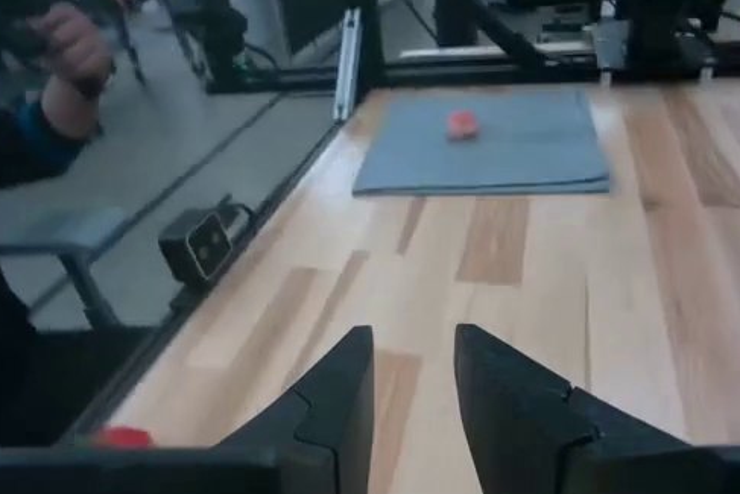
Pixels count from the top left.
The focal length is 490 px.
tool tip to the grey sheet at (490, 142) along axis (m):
0.430
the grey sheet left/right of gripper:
right
